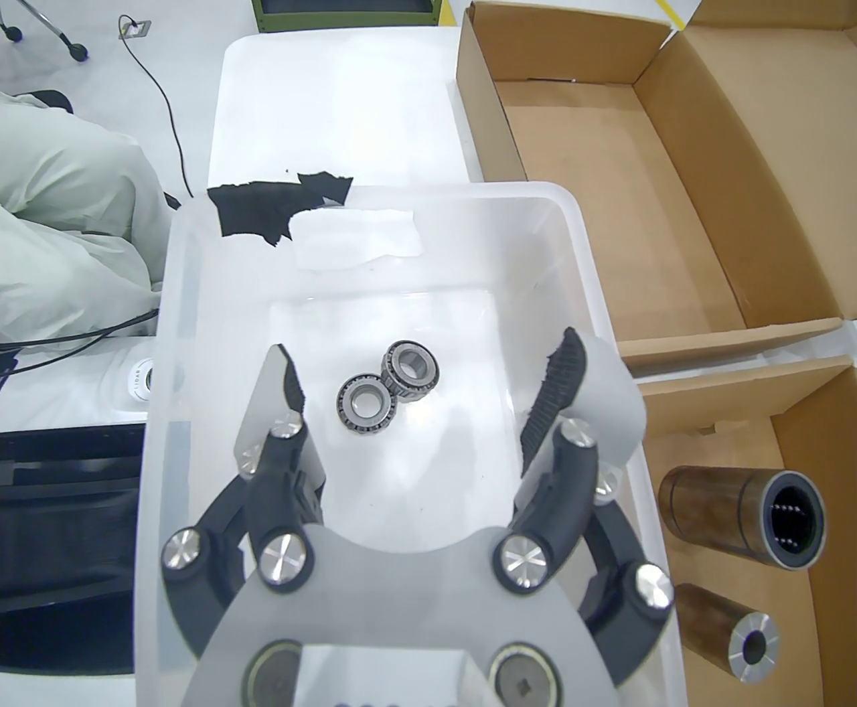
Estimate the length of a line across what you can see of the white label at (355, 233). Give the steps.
True size ≈ 6.9 cm
Edge pixels: (293, 244), (414, 224)
Size in the image = √((414 − 293)² + (244 − 224)²) = 123 px
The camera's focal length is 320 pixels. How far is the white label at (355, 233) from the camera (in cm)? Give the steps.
Distance = focal length × true size / size in the image = 320 × 6.9 / 123 = 18.0 cm
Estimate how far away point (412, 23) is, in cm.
106.7
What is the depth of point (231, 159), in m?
0.27
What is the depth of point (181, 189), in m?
0.93
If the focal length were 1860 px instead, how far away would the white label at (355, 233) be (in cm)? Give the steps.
Distance = focal length × true size / size in the image = 1860 × 6.9 / 123 = 104.3 cm
